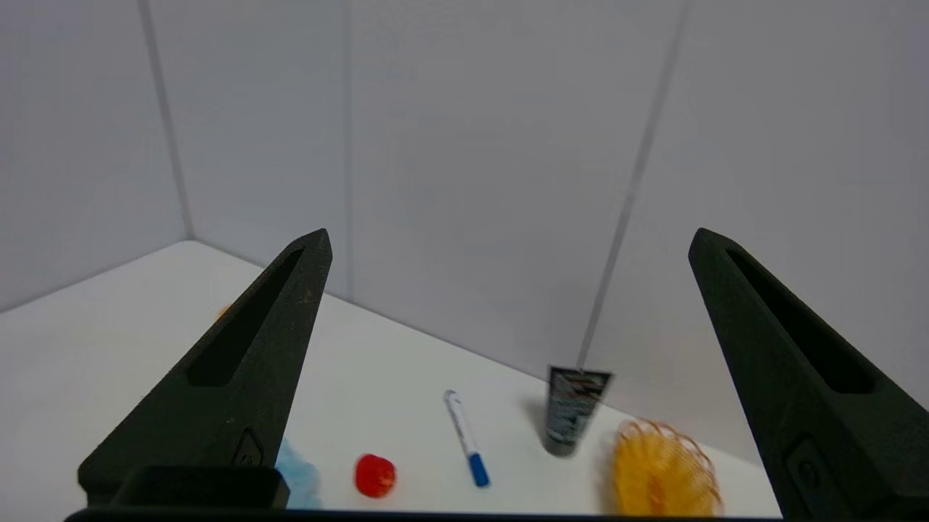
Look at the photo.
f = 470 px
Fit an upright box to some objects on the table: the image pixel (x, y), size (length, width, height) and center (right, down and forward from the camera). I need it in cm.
- small orange object: [374, 475], [4.3, 3.5, 3.3], [-9.9, 24.4, 52.2] cm
- black tube: [574, 394], [7.0, 2.8, 12.2], [12.6, 19.3, 56.7] cm
- yellow mesh object: [658, 470], [13.5, 11.2, 4.6], [22.9, 24.5, 57.4] cm
- blue and white marker: [453, 404], [14.1, 1.8, 1.6], [0.0, 22.3, 59.5] cm

